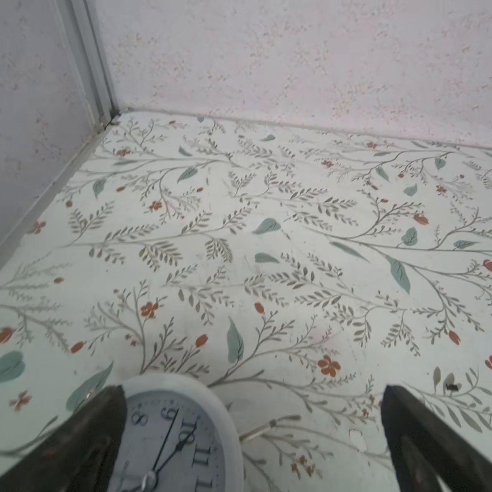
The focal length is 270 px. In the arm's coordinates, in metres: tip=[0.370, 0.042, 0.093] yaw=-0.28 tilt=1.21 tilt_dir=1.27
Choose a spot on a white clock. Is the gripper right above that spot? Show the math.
White clock: pixel (179, 452)
Where the gripper would land: (242, 449)
Gap right in the image ~ -0.030 m
Gap up in the image ~ -0.005 m
Image right, in the arm's axes = (cos(yaw), sin(yaw)) = (cos(-0.28), sin(-0.28)) = (0.961, -0.276)
Image up, in the arm's axes = (-sin(yaw), cos(yaw)) = (0.276, 0.961)
Move = gap right * image right + gap up * image up = -0.030 * (0.961, -0.276) + (-0.005) * (0.276, 0.961) = (-0.030, 0.003) m
Target = tip + move = (0.370, 0.042) + (-0.030, 0.003) = (0.340, 0.045) m
Length of the move = sqrt((-0.030)**2 + 0.003**2) = 0.030 m
Lined up (within 0.02 m)? 0.030 >= 0.02, so no
